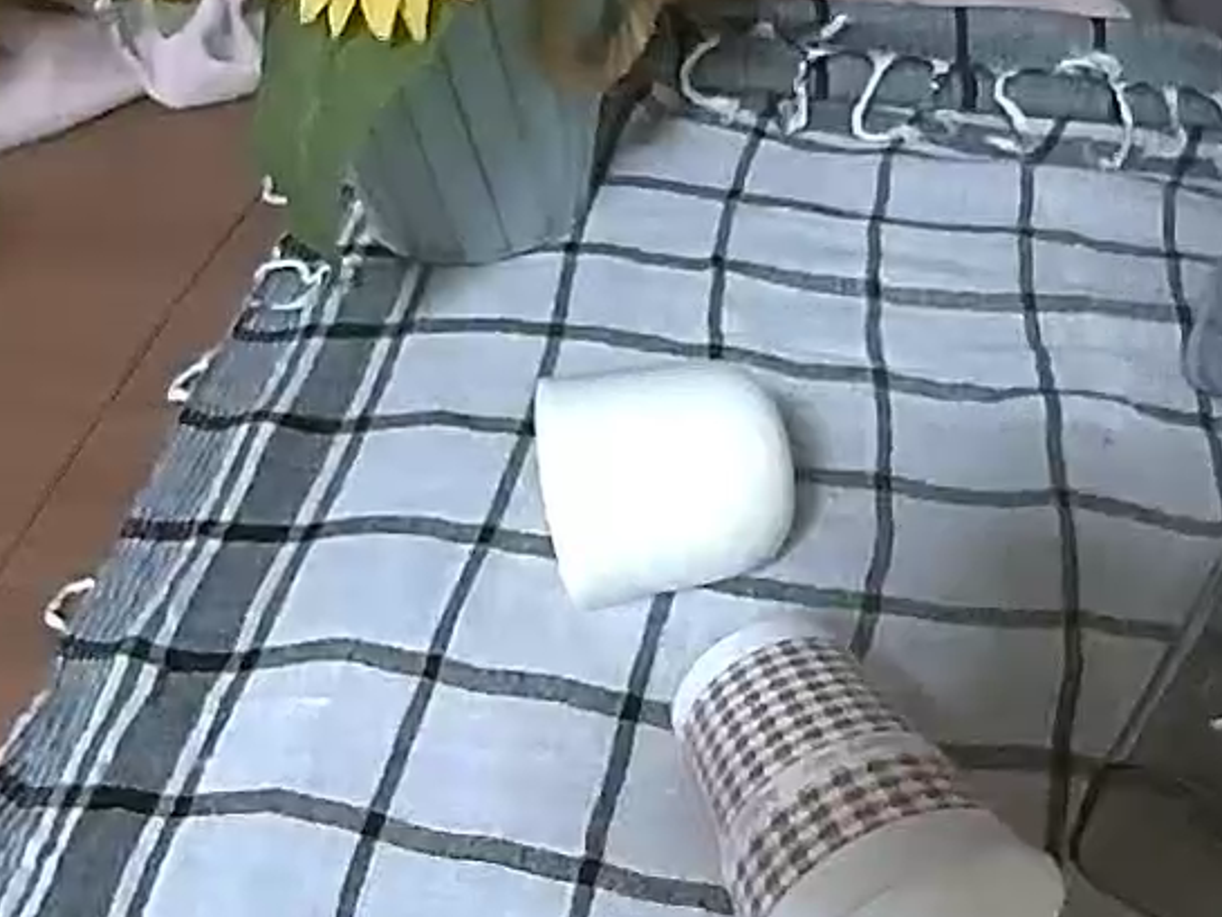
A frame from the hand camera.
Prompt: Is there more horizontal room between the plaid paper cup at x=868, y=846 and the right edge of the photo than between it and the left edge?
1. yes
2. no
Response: 2. no

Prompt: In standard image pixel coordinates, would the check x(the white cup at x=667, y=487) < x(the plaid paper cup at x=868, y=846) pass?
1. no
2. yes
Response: 2. yes

